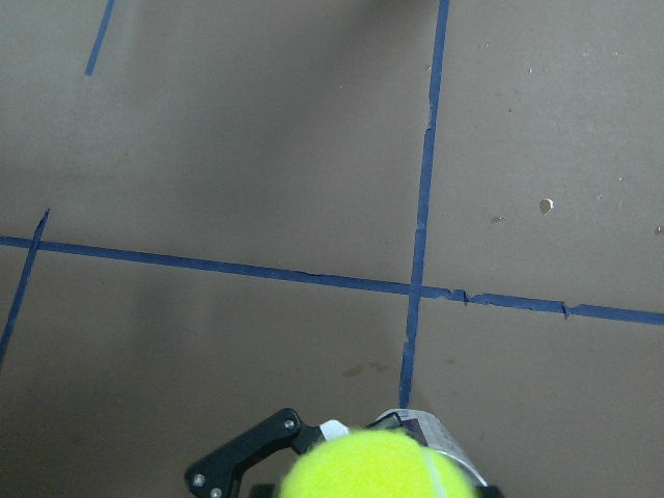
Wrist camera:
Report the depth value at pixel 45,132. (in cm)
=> 54.4
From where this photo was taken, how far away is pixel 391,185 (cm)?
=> 46.3
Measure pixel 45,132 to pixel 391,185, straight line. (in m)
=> 0.399
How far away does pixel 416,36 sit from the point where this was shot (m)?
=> 0.501
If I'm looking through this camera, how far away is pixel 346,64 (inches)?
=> 19.9
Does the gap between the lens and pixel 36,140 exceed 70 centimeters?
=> No
